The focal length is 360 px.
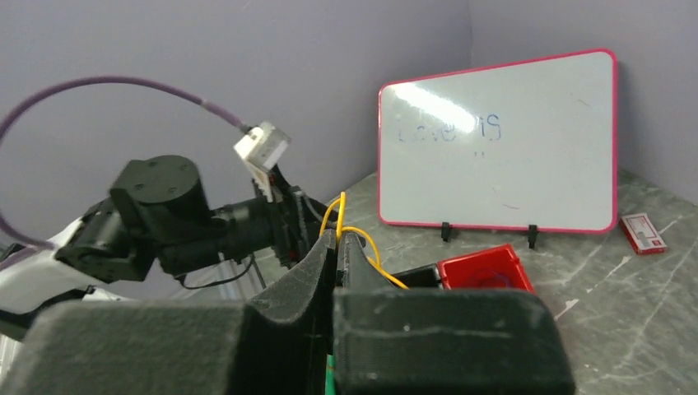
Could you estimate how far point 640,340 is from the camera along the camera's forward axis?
1.623 feet

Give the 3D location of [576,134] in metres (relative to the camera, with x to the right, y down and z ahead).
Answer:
(0.366, -0.102, 0.587)

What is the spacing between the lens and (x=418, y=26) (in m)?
0.775

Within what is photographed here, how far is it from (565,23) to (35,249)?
2.776 feet

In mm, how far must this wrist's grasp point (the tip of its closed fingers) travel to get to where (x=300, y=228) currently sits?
215

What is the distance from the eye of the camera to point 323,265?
104 mm

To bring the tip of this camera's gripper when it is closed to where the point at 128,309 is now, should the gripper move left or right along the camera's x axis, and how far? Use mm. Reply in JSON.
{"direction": "left", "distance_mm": 16}

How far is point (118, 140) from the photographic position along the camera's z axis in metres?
0.605

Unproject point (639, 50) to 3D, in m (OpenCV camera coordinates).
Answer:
(0.442, -0.226, 0.550)

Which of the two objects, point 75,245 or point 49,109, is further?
point 49,109

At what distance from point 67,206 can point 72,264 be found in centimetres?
35.9

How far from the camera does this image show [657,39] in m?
0.519

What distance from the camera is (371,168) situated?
0.915 m

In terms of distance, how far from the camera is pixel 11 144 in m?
0.539

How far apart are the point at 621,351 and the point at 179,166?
607 millimetres

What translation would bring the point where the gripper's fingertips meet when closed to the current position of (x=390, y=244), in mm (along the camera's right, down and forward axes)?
(78, 82, 586)

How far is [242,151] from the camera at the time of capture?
13.40 inches

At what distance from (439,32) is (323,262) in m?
0.828

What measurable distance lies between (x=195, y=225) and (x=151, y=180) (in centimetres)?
5.3

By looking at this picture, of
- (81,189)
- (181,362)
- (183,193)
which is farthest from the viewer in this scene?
(81,189)

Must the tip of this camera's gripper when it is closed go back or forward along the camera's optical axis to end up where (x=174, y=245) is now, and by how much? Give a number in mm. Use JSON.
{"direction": "forward", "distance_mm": 185}

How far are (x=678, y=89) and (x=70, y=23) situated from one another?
89.4 centimetres

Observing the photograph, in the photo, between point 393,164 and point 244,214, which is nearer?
point 244,214

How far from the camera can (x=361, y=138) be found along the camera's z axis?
0.854 meters

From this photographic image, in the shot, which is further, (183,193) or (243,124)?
(243,124)

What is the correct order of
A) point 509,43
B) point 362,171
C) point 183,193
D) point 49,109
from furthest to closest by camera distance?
1. point 362,171
2. point 509,43
3. point 49,109
4. point 183,193

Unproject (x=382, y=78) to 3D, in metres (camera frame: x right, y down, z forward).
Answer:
(0.060, -0.262, 0.797)
